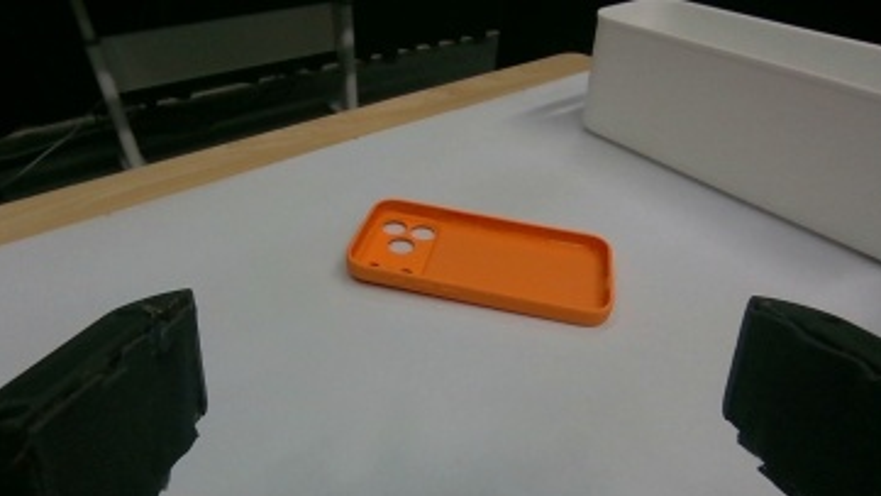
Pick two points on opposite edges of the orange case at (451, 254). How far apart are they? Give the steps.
Actual span ≈ 15.6 cm
Endpoints: (355, 237), (612, 284)
Span in pixels = sqrt((612 - 355)^2 + (284 - 237)^2) = 261 px
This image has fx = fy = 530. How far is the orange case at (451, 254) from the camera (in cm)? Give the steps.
Depth = focal length * actual span / span in pixels = 530 * 15.6 / 261 = 31.7 cm
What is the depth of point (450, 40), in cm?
245.5
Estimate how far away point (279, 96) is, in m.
2.084
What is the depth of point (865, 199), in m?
0.319
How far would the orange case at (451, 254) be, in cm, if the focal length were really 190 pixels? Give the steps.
Depth = focal length * actual span / span in pixels = 190 * 15.6 / 261 = 11.4 cm
